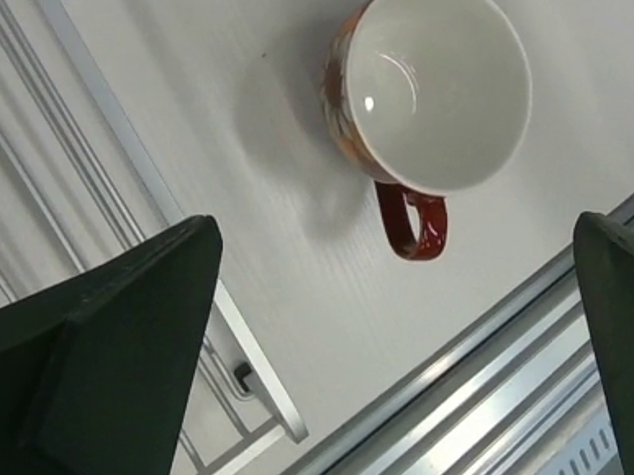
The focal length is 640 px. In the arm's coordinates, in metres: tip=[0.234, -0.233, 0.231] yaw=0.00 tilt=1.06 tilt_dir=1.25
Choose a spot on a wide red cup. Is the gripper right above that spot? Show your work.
Wide red cup: pixel (426, 74)
Where the gripper would land: (198, 223)
Gap right in the image ≈ 0.127 m
Gap up in the image ≈ 0.089 m
Image right, in the arm's axes = (cos(yaw), sin(yaw)) = (cos(0.00), sin(0.00)) = (1.000, 0.000)
Image up, in the arm's axes = (-sin(yaw), cos(yaw)) = (0.000, 1.000)
Move = gap right × image right + gap up × image up = 0.127 × (1.000, 0.000) + 0.089 × (0.000, 1.000) = (0.127, 0.089) m
New position = tip + move = (0.234, -0.233) + (0.127, 0.089) = (0.361, -0.144) m
Length of the move = √(0.127² + 0.089²) = 0.155 m
Lined up (within 0.02 m)? 0.155 ≥ 0.02, so no
